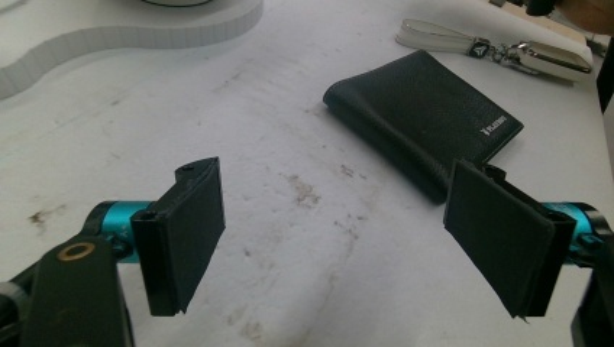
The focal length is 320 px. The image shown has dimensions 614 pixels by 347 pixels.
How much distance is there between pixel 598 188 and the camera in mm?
215

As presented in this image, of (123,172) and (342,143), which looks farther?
(342,143)

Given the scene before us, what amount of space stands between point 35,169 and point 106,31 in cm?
10.6

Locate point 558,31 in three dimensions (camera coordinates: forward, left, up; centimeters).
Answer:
(39.0, -31.4, 17.9)

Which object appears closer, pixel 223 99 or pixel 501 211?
pixel 501 211

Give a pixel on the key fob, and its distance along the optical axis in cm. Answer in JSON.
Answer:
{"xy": [535, 57], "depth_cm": 28.5}

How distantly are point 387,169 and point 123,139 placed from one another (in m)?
0.148

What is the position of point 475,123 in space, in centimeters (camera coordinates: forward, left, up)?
(20.7, -11.2, 3.3)

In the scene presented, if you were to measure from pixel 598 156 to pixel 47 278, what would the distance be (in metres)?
0.327

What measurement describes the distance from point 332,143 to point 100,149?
12.5 centimetres

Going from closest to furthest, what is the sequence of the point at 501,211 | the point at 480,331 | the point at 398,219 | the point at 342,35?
the point at 501,211
the point at 480,331
the point at 398,219
the point at 342,35

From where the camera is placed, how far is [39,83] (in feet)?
0.584

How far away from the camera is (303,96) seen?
21.6 centimetres

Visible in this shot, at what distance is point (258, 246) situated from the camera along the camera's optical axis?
0.144 m

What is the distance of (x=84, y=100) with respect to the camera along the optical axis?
17.7cm

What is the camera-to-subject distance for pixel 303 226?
0.154 m

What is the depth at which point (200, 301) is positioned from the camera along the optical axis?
0.125m

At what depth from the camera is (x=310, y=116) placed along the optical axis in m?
0.204

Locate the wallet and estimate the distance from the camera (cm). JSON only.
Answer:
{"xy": [426, 122], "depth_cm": 19.6}
